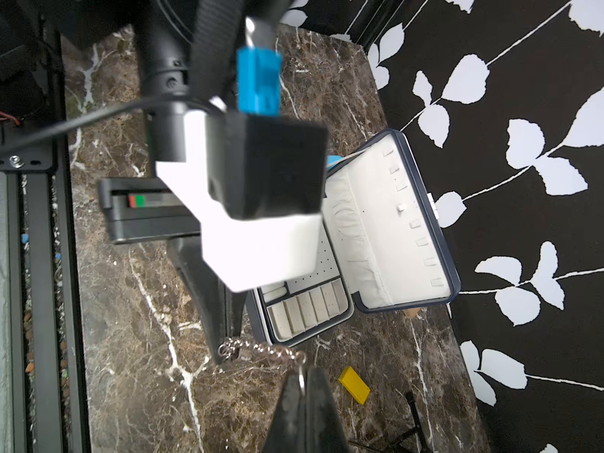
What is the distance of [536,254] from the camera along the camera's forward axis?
47.8 centimetres

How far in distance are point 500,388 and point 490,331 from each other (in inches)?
4.62

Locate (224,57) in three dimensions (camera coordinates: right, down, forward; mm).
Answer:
(-31, -62, 102)

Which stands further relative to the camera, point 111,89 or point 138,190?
point 111,89

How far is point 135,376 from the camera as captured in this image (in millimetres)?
335

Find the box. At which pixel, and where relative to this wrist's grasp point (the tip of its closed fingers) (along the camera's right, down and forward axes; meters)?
[404,242], offset (0.149, -0.031, 0.276)

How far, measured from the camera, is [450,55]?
0.586 m

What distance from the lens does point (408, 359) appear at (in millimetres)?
534

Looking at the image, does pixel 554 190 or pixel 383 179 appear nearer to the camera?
pixel 383 179

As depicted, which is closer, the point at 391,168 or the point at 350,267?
the point at 391,168

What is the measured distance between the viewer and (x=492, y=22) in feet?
1.682

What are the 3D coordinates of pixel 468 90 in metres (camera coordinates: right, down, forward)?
(0.364, -0.276, 0.559)

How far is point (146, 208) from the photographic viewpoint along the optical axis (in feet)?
0.425

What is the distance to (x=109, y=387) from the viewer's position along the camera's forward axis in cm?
32.1

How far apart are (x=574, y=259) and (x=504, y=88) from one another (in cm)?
32.3

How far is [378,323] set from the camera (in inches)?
20.70

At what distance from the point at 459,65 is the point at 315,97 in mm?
327

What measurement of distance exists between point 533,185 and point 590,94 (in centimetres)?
14.5

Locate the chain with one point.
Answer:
[261,350]
